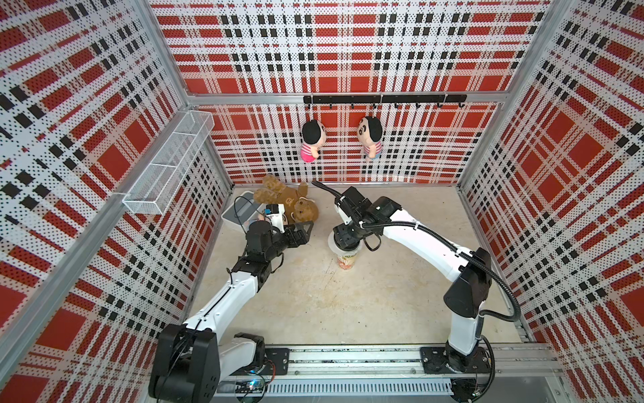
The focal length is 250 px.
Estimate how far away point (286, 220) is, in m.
1.023
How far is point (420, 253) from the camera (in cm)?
53.0
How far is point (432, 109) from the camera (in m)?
0.980
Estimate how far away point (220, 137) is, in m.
1.064
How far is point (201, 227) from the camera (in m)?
1.038
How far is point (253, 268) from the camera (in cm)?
61.2
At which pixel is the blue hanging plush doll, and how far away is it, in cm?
(369, 128), 93.3 cm
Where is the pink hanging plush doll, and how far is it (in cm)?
(315, 134), 93.9 cm
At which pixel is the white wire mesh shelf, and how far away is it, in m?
(192, 129), 0.900 m
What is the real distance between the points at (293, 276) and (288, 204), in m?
0.307
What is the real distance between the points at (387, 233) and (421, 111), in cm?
65.8
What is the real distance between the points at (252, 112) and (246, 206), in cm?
40.2
